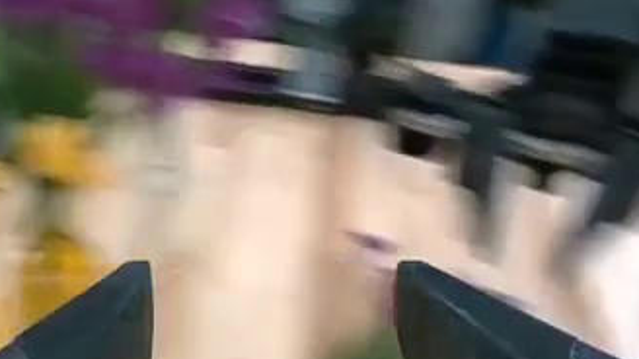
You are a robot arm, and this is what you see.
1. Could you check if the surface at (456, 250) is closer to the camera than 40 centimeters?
No
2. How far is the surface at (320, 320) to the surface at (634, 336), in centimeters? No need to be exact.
27 centimeters
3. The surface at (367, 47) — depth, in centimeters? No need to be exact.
75 centimeters
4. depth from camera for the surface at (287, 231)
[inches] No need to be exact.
25 inches
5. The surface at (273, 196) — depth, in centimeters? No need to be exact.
67 centimeters
